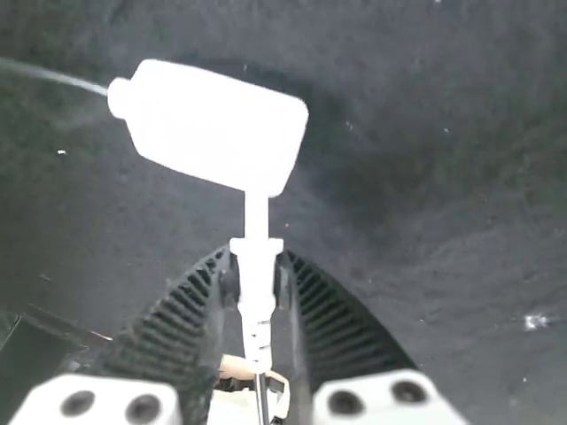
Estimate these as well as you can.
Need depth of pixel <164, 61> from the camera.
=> 4.9 in.
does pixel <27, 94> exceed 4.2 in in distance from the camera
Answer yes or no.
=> Yes.
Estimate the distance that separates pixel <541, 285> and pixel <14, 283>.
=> 10.3 in.
